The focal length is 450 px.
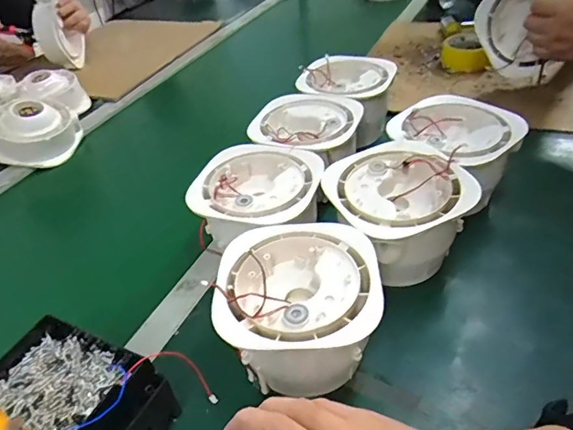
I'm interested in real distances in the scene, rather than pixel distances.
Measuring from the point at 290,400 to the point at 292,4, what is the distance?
1898 millimetres

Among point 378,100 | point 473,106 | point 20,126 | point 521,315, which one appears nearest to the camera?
point 521,315

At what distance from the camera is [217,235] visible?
0.504 meters

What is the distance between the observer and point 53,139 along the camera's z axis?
788 millimetres

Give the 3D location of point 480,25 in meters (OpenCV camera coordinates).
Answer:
(0.344, -0.335, 0.797)

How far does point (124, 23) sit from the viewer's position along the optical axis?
183.0cm

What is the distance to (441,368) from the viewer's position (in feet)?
1.352

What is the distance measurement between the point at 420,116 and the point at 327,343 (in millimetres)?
354

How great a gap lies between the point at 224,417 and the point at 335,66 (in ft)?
1.855

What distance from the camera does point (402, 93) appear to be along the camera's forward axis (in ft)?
3.021

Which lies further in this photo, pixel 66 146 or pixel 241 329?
pixel 66 146

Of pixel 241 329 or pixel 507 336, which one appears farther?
pixel 507 336

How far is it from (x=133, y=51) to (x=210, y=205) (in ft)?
5.435

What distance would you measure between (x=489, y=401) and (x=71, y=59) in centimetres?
114.4

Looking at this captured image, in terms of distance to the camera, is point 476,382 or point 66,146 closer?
point 476,382

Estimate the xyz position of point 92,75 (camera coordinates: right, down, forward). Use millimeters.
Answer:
(-822, -590, 1908)

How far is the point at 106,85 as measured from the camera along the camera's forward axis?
1.934m

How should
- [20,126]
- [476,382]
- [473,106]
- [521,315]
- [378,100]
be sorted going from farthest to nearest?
[20,126] > [378,100] > [473,106] > [521,315] > [476,382]

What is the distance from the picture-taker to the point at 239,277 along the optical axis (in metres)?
0.403

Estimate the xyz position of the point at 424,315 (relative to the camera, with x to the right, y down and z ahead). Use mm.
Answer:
(141, 102, 461)

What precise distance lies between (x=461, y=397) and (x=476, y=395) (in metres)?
0.012

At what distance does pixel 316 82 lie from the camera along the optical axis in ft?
2.349

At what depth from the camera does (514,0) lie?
786 millimetres
